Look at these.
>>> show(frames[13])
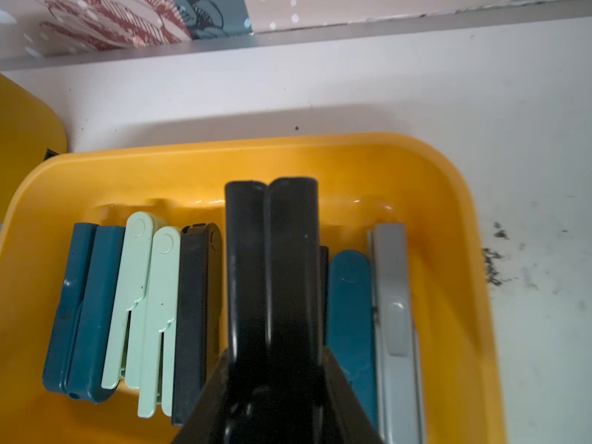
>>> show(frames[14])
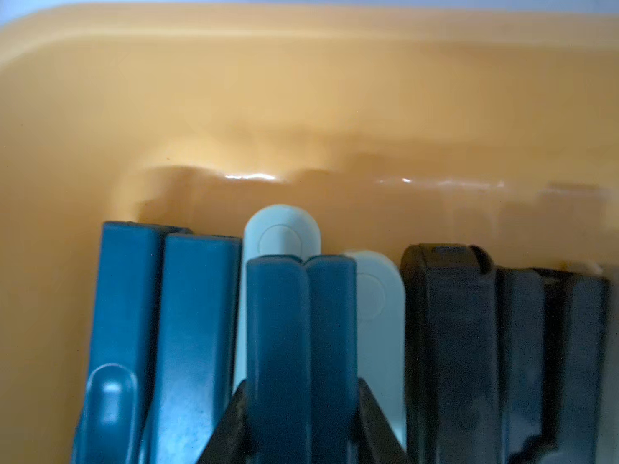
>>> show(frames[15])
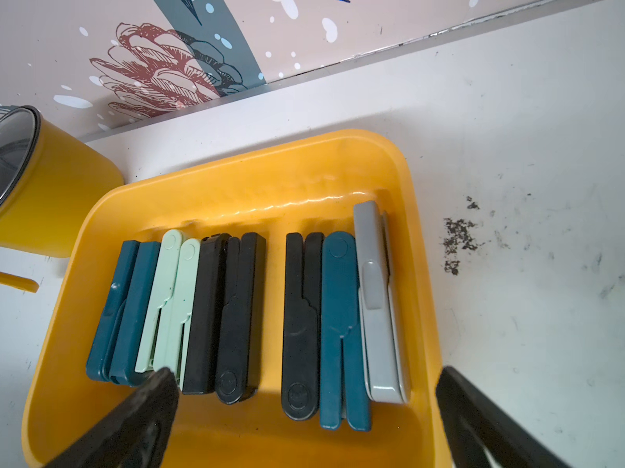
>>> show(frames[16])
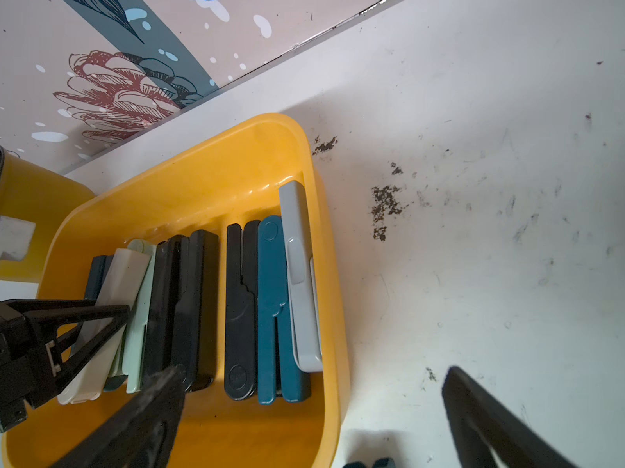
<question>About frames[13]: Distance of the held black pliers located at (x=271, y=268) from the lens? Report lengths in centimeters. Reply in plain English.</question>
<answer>From where the picture was taken, the held black pliers located at (x=271, y=268) are about 7.5 centimeters away.</answer>
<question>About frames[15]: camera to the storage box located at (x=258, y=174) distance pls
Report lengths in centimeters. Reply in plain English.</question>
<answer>From the look of it, the storage box located at (x=258, y=174) is 25.4 centimeters from the camera.</answer>
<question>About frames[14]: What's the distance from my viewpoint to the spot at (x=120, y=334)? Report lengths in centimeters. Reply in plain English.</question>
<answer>The spot at (x=120, y=334) appears at a camera distance of 9.8 centimeters.</answer>
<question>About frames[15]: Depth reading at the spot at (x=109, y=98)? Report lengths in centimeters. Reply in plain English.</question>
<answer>Measured from the camera, the spot at (x=109, y=98) is 45.4 centimeters away.</answer>
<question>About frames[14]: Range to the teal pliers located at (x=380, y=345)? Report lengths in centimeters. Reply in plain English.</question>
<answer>Relative to the camera, the teal pliers located at (x=380, y=345) sit at a depth of 10.2 centimeters.</answer>
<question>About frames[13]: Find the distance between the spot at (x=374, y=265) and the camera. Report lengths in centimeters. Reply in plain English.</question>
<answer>From the lens, the spot at (x=374, y=265) is about 18.5 centimeters away.</answer>
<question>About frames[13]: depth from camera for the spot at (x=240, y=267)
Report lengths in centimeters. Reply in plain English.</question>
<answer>From the look of it, the spot at (x=240, y=267) is 7.6 centimeters from the camera.</answer>
